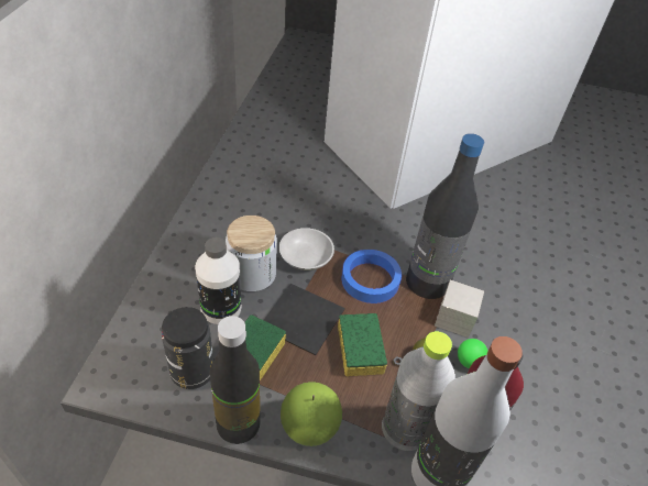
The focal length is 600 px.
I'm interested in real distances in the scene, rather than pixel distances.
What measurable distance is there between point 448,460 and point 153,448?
1060mm

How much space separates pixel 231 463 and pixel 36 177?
0.912 meters

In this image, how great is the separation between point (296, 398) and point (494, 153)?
0.705 metres

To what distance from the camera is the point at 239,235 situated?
91.6 centimetres

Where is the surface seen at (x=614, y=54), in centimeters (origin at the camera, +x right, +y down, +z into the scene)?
(70.2, -45.6, 144.0)

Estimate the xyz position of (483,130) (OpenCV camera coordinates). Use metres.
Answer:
(0.304, -0.215, 1.137)

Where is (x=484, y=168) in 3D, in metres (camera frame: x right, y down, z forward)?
(0.334, -0.154, 1.239)

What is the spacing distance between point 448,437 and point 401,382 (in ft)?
0.292

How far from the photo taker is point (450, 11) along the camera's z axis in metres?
0.870

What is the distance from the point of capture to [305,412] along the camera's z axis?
759 mm

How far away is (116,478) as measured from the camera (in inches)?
57.85

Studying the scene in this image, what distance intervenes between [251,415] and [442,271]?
37.9 centimetres

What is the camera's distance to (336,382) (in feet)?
2.872

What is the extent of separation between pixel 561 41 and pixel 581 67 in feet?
0.432

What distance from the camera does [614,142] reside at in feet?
4.413

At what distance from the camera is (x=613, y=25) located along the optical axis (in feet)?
4.577

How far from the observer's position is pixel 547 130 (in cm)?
128.3

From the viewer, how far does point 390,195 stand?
112.5 cm
